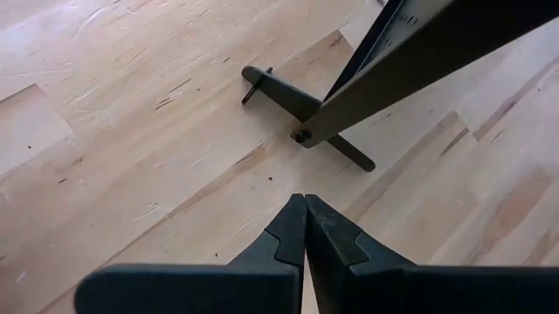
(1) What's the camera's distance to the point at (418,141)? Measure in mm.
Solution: 268
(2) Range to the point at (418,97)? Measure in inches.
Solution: 10.8
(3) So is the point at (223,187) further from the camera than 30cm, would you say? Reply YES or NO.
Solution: NO
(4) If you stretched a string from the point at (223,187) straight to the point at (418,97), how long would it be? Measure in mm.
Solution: 205
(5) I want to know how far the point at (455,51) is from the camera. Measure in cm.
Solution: 7.9
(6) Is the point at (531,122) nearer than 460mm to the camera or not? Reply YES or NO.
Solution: YES
